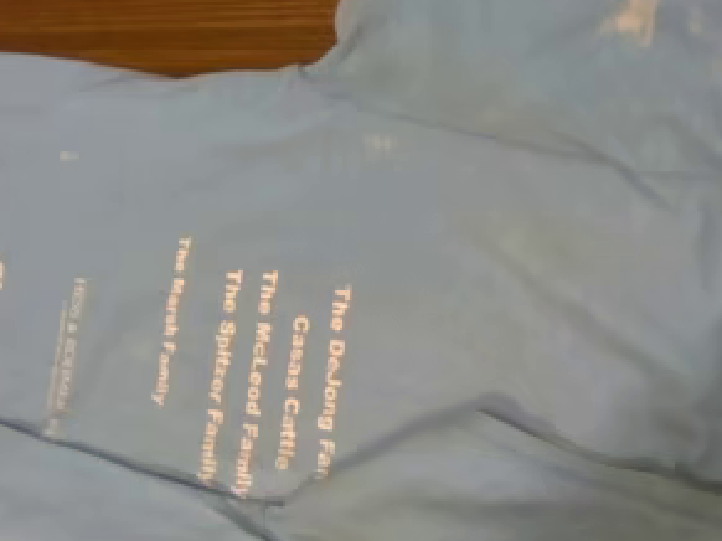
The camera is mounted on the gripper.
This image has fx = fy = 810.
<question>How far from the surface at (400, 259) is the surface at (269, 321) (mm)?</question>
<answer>~74 mm</answer>
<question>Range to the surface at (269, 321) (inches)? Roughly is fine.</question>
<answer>Roughly 16 in from the viewpoint.</answer>
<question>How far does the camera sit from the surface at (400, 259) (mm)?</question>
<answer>Somewhere near 385 mm.</answer>
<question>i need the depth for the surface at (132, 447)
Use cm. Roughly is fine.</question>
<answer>The surface at (132, 447) sits about 42 cm away.</answer>
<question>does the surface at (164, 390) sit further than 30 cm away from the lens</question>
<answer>yes</answer>
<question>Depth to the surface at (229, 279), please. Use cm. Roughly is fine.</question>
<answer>The depth is 42 cm.</answer>
